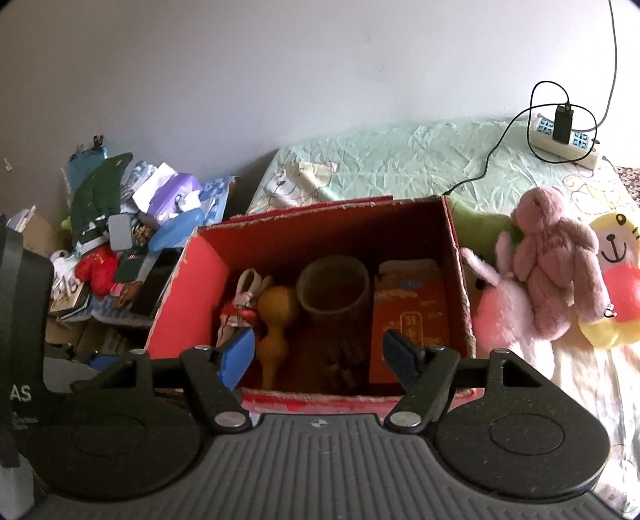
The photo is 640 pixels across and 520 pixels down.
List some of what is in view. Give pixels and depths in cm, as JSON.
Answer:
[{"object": "red wrap", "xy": [240, 312], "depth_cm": 33.6}, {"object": "red packet", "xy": [412, 320], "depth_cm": 28.9}, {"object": "pink rabbit", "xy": [504, 312], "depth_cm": 23.3}, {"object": "open red cardboard box", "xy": [180, 296], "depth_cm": 31.2}, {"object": "orange gourd", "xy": [274, 324], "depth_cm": 33.8}, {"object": "round brown cup", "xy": [334, 290], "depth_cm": 38.6}]

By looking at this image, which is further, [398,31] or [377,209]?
[398,31]

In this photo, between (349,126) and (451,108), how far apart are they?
0.243 meters

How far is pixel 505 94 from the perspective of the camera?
49.1cm

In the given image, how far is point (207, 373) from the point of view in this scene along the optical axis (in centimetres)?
7.4

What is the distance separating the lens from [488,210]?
1.320 feet

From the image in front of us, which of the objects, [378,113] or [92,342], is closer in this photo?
[378,113]

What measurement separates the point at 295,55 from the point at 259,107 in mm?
159

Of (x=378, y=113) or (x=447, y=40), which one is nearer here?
(x=447, y=40)

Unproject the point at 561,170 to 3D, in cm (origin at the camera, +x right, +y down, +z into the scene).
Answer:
(44.9, -16.5, 40.1)

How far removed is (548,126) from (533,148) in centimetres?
7.1

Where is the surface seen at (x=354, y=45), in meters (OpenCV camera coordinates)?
(0.069, -0.434, 0.489)

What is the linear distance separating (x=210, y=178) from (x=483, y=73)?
767 mm

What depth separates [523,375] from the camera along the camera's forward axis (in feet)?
0.219

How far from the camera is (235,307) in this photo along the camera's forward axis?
34.2 centimetres

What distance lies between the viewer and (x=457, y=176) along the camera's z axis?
0.468 m

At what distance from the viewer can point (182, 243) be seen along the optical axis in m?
0.585

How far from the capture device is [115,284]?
0.567 m
